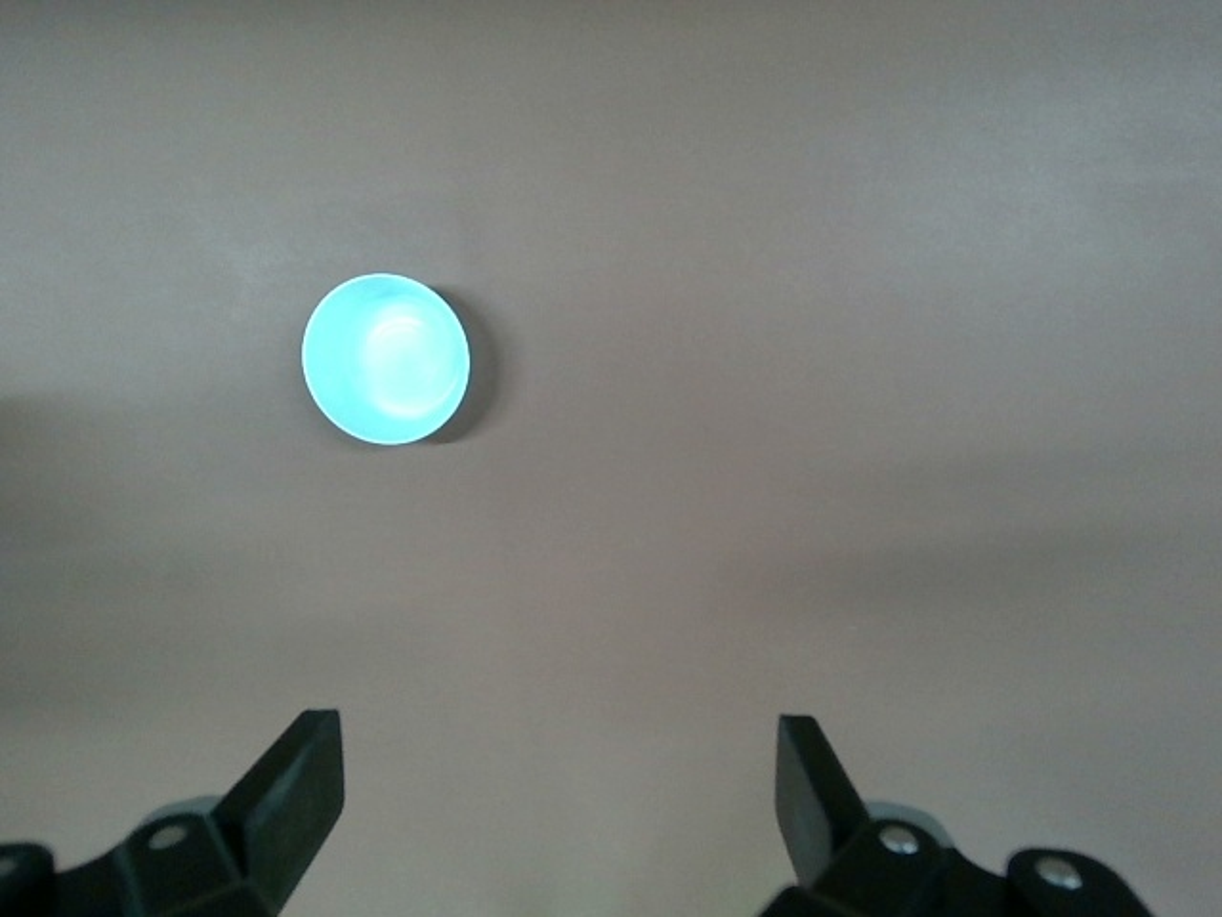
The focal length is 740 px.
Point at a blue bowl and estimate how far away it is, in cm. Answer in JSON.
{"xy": [384, 344], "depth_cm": 55.6}
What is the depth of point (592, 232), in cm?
54.2
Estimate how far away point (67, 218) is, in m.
0.549
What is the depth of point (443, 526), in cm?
58.4
